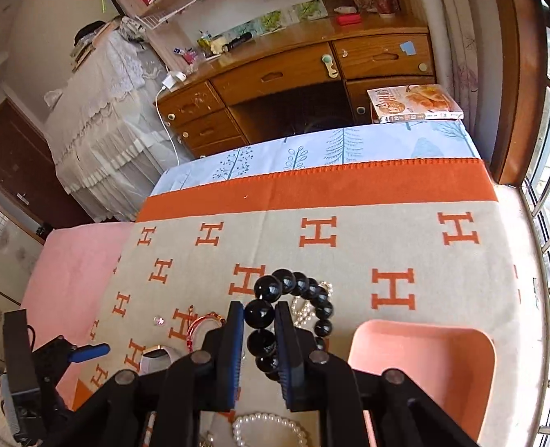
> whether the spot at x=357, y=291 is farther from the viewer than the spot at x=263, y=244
No
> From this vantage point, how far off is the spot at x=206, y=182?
Roughly 47.8 cm from the viewpoint.
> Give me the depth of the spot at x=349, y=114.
About 99.1 cm.
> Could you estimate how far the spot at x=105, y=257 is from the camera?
About 74.6 cm from the camera.
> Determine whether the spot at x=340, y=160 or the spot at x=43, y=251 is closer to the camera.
The spot at x=340, y=160 sits closer.
